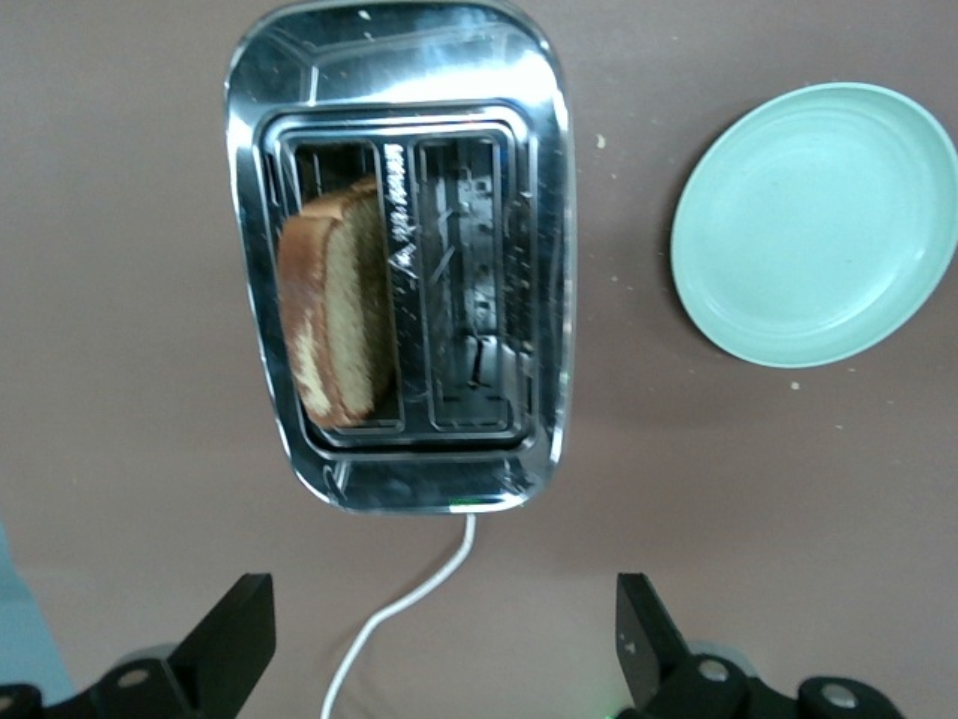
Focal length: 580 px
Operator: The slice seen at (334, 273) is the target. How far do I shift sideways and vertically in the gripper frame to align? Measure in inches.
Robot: 2.1 left, then 3.7 up
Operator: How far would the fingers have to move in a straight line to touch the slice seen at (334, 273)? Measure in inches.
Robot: 5.6
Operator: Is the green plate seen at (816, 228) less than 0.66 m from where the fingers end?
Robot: Yes.
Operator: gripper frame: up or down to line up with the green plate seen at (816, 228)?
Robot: up
